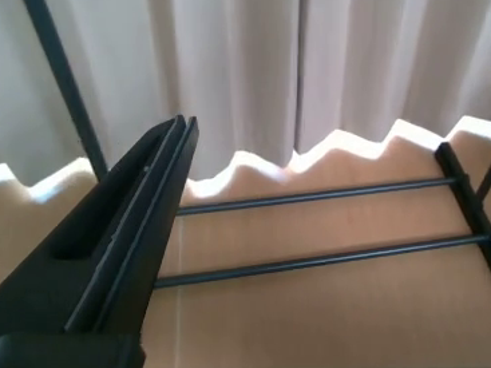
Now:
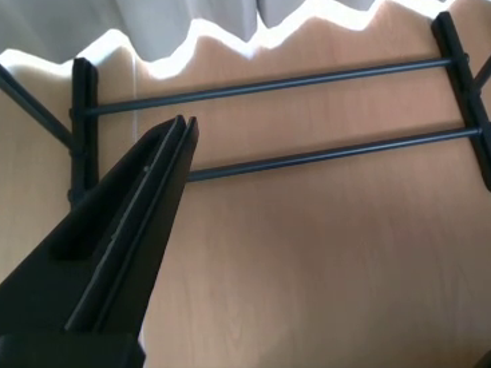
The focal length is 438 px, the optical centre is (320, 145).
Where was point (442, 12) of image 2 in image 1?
[443, 143]
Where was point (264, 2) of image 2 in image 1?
[300, 131]
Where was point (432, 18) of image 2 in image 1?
[435, 149]
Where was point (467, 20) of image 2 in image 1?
[464, 151]
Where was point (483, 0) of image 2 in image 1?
[476, 136]
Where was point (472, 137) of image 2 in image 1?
[481, 243]
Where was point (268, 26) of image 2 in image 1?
[299, 153]
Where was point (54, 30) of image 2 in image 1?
[121, 150]
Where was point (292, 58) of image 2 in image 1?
[317, 180]
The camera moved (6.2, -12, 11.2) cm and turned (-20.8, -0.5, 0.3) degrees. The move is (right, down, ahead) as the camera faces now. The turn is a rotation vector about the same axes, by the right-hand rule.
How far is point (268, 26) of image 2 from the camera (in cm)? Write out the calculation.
Match in image 1: (299, 153)
Lens distortion: small
With the camera's turn undone = (299, 153) rotated by (20.8, 0.5, -0.3) degrees = (301, -12)
Parallax in y = -12 - 26 = -38 px
Pixels from centre = -12 - 145 = -157 px
Depth = (focal length * move down - pixels from centre * move ahead) / parallax = (438 * (-12) - (-157) * 11.2) / (-38) = (-5256 - (-1758.4)) / (-38) = -3497.6 / (-38) = 92.0 cm
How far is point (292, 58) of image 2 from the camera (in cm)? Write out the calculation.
Match in image 1: (317, 180)
Lens distortion: small
With the camera's turn undone = (317, 180) rotated by (20.8, 0.5, -0.3) degrees = (321, 17)
Parallax in y = 17 - 58 = -41 px
Pixels from centre = 17 - 145 = -128 px
Depth = (focal length * move down - pixels from centre * move ahead) / parallax = (438 * (-12) - (-128) * 11.2) / (-41) = (-5256 - (-1433.6)) / (-41) = -3822.4 / (-41) = 93.2 cm
